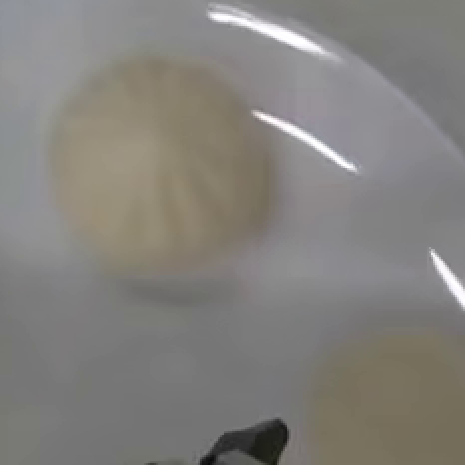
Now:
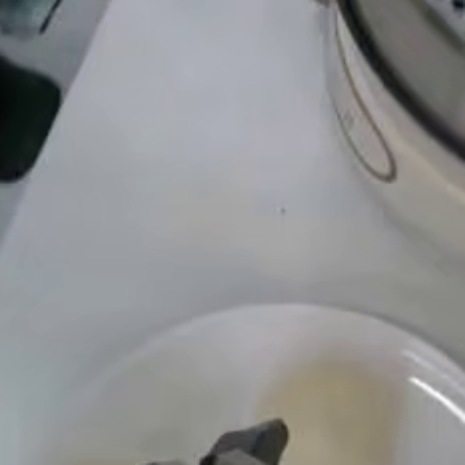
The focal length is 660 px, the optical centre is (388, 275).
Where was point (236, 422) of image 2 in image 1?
[51, 182]
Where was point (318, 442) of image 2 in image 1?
[184, 195]
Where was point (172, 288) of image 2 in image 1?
out of view
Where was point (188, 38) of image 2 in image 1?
out of view
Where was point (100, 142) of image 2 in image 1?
out of view
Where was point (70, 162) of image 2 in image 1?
out of view
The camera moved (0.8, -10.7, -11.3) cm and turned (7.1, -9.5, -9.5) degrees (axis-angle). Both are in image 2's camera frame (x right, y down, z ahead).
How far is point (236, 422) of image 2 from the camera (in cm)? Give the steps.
In image 1: (51, 182)
Lens distortion: small
With the camera's turn undone = (51, 182) rotated by (-7.1, 9.5, 9.5) degrees = (194, 226)
Disparity in y = 226 - 422 = -196 px
Pixels from centre = 226 - 275 = -49 px
Depth = (focal length × move down - pixels from centre × move ahead) / disparity = (660 × (-10.7) - (-49) × (-11.3)) / (-196) = (-7062 - 553.7) / (-196) = -7615.7 / (-196) = 38.9 cm
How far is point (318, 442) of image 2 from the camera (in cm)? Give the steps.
In image 1: (184, 195)
Lens distortion: small
With the camera's turn undone = (184, 195) rotated by (-7.1, 9.5, 9.5) degrees = (309, 256)
Disparity in y = 256 - 442 = -186 px
Pixels from centre = 256 - 275 = -19 px
Depth = (focal length × move down - pixels from centre × move ahead) / disparity = (660 × (-10.7) - (-19) × (-11.3)) / (-186) = (-7062 - 214.7) / (-186) = -7276.7 / (-186) = 39.1 cm
